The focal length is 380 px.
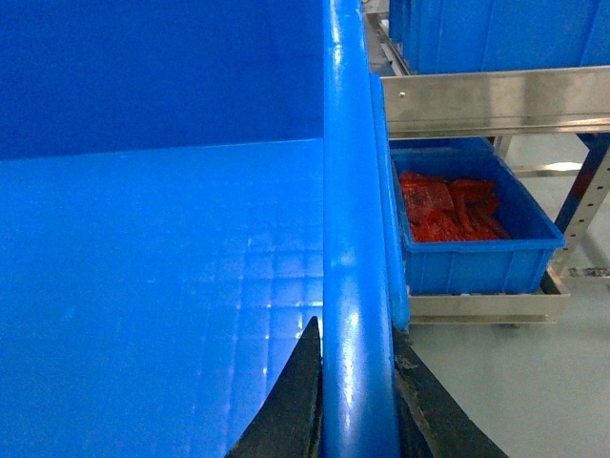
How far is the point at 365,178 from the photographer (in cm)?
10.7

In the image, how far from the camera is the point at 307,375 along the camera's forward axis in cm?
7.7

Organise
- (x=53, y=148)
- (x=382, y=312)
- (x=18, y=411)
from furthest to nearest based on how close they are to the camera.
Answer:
(x=53, y=148)
(x=18, y=411)
(x=382, y=312)

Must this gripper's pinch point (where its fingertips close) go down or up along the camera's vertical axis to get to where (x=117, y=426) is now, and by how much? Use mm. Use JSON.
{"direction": "down", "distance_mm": 93}

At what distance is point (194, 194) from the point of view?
0.306 meters

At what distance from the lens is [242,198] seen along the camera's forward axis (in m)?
0.300

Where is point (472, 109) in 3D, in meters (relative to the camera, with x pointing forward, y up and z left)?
(0.585, 0.193, -0.249)

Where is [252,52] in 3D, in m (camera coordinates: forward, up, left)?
(0.245, 0.117, 0.037)

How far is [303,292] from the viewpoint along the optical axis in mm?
261

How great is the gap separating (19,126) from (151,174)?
11.0cm

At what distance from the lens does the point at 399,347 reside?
8.5 cm

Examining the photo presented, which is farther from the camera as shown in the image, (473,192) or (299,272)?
(473,192)

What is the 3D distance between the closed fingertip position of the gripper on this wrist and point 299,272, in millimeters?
168

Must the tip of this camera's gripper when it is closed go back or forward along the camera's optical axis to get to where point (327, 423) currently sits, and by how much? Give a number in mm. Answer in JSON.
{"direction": "back", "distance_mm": 26}

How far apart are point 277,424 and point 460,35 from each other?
1.942 ft

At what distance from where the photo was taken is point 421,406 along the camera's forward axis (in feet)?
0.228

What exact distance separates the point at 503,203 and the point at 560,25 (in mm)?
633

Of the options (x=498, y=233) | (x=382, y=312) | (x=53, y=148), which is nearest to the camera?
(x=382, y=312)

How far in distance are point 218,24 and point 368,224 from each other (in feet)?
0.625

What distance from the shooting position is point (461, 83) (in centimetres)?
55.9

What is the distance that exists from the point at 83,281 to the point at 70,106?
135 millimetres

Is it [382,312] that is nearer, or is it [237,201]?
[382,312]

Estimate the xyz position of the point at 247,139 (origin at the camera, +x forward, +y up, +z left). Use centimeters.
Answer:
(32.0, 8.0, 5.3)

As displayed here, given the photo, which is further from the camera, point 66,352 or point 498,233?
point 498,233

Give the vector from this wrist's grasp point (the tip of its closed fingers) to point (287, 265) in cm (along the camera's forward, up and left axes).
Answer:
(17.0, 0.1, 2.5)

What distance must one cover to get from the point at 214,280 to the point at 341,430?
0.695 feet

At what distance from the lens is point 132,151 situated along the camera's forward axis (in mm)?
331
